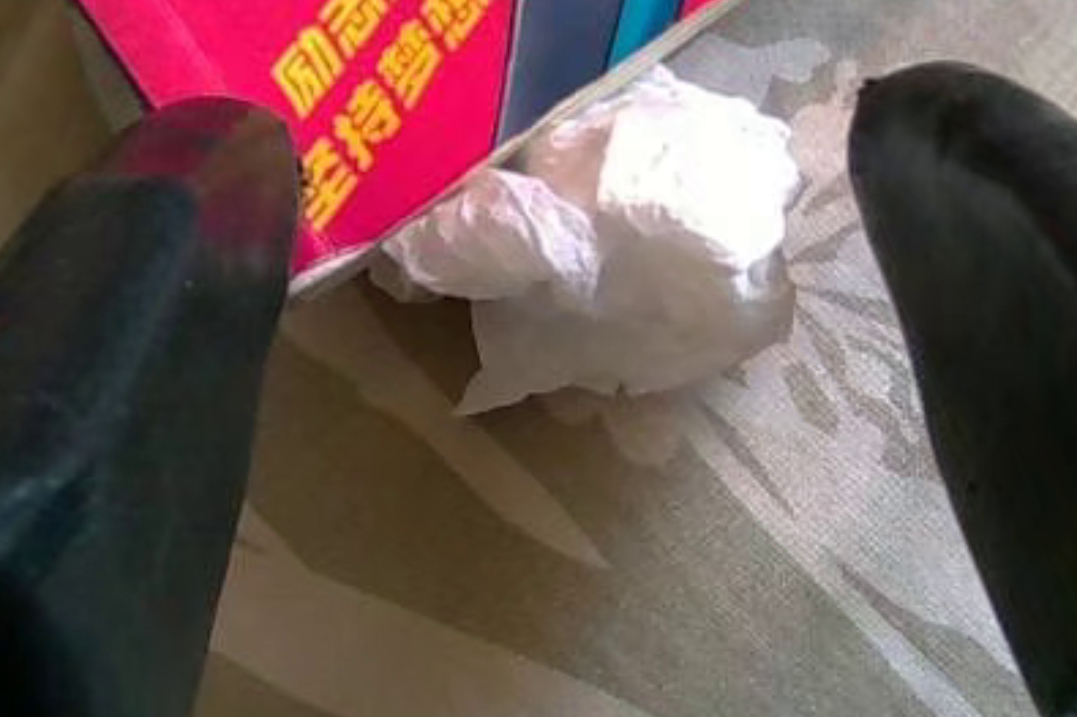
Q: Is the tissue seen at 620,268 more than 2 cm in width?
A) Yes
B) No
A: A)
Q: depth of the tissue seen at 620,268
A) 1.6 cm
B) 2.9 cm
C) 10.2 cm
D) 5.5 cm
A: C)
